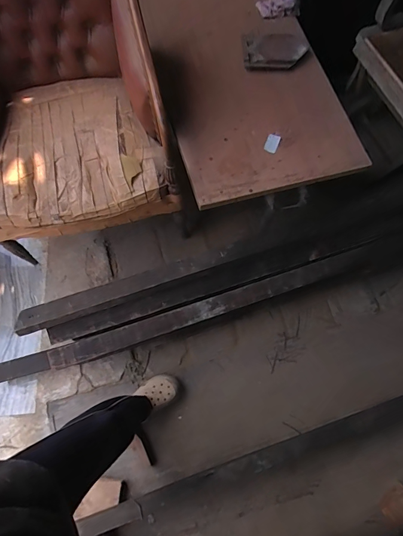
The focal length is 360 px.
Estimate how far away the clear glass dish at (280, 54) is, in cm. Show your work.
Endpoints: (243, 49), (309, 49)
Physical span ~ 24.0 cm
Apparent span = 309 - 243 = 66 px
Distance = focal length * physical span / apparent span = 360 * 24.0 / 66 = 130.9 cm
